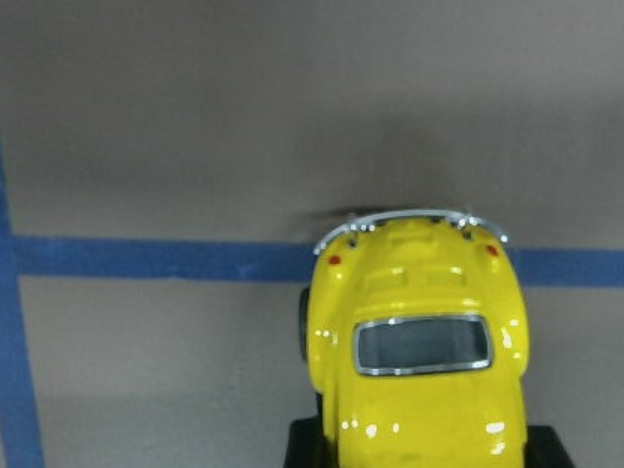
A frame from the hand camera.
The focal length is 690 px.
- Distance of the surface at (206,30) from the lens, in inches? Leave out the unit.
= 6.0
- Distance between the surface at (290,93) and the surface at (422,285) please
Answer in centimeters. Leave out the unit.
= 5.3
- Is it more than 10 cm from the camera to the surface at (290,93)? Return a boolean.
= true
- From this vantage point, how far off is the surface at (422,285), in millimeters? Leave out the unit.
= 135
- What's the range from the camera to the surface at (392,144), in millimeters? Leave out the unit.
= 158
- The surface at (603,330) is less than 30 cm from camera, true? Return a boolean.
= true
